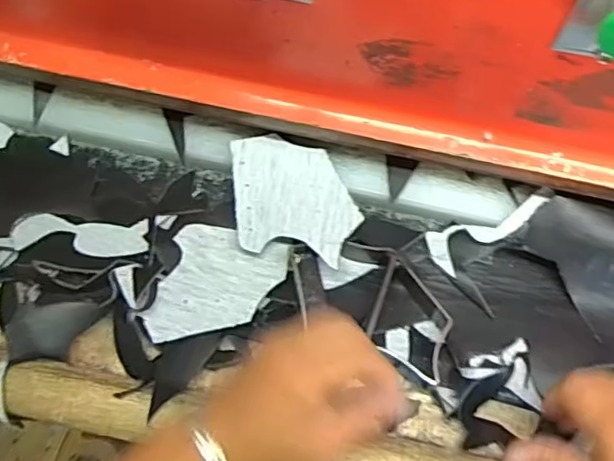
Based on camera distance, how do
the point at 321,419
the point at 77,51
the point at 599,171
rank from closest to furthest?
the point at 321,419, the point at 599,171, the point at 77,51

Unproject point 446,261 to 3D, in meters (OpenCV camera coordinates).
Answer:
(0.122, 0.027, 0.513)

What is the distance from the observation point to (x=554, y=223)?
0.491m

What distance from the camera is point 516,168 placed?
464 millimetres

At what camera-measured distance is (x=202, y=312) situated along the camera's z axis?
1.638 feet

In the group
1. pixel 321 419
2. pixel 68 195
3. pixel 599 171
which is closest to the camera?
pixel 321 419

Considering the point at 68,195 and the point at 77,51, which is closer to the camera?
the point at 77,51

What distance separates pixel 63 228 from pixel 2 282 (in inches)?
2.43

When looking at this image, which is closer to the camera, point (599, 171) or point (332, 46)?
point (599, 171)

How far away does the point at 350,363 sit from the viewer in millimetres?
367

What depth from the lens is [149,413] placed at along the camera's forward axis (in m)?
0.447

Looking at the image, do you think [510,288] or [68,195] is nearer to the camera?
[510,288]

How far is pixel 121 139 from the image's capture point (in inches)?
22.32

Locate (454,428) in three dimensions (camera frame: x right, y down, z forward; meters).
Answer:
(0.115, 0.153, 0.471)

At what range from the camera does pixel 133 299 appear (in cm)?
49.2

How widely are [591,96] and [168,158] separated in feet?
1.238

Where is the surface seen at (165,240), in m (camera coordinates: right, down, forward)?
(-0.122, 0.007, 0.529)

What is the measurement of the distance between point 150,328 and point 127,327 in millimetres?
20

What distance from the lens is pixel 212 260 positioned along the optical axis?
52.4cm

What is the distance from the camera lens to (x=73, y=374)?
479 mm

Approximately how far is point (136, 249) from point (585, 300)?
38.6 cm

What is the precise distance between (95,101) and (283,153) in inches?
7.22

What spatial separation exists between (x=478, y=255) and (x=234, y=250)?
0.699ft
